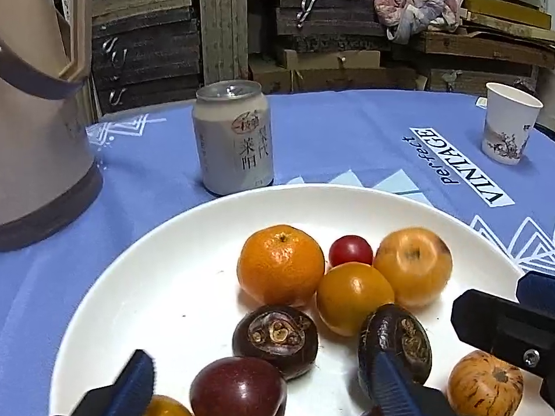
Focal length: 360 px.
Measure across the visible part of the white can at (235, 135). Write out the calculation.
Physical span ≈ 6.1 cm
Opposite edges: (196, 142), (270, 130)
Span in the image = √((270 − 196)² + (142 − 130)²) = 75 px
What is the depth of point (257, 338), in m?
0.16
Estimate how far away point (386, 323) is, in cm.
14.5
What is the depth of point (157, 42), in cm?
100.9
